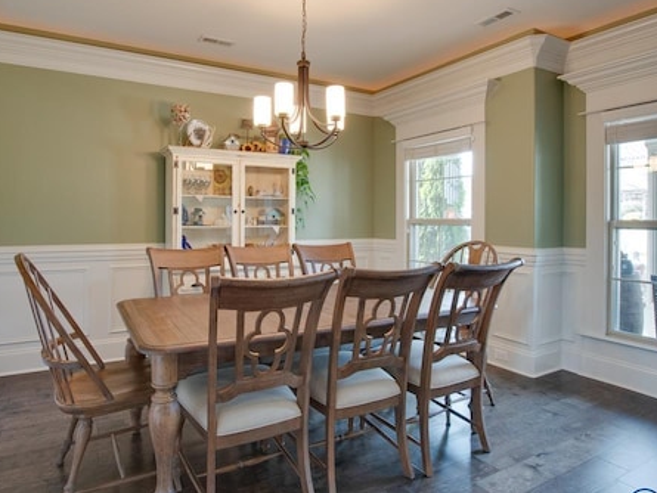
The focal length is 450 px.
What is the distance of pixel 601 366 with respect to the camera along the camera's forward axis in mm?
3704

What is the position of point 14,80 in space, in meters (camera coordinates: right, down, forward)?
(-2.45, -1.29, 3.31)

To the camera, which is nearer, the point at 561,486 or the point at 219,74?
the point at 561,486

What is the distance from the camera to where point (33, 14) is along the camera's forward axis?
306 centimetres

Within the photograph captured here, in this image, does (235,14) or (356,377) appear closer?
(356,377)

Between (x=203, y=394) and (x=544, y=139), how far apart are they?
10.6 ft

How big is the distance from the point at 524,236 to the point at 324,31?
7.44 ft

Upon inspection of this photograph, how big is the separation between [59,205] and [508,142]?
3.73 m

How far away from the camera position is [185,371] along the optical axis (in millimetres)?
1806

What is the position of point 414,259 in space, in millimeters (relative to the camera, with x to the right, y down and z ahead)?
(892, 125, 4919)

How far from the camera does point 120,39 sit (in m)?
3.52

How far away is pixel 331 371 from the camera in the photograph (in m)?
1.98

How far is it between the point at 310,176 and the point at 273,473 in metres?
3.18

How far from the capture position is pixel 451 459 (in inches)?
95.6

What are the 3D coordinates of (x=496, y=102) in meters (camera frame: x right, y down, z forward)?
(1.42, -1.23, 3.93)

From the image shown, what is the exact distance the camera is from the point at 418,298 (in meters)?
2.05

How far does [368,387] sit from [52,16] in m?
3.34

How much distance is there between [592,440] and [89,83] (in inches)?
170

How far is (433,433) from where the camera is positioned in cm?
272

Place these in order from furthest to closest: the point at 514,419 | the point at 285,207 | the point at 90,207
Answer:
the point at 285,207
the point at 90,207
the point at 514,419

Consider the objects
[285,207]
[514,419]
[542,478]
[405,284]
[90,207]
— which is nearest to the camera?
[405,284]

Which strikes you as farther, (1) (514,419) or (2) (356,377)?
(1) (514,419)

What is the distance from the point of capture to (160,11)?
10.0ft
